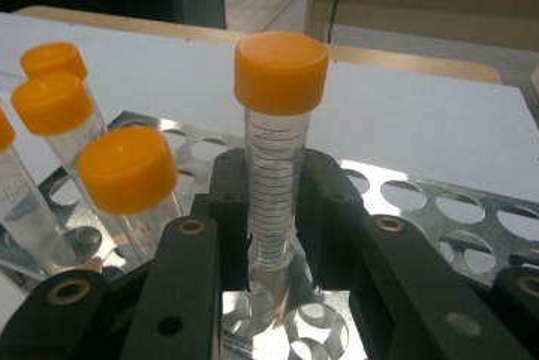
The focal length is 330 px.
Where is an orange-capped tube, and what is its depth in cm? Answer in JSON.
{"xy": [128, 170], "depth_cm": 6.9}
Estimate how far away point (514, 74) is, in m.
1.812
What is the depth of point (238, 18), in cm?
249.2
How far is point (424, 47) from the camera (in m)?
2.015
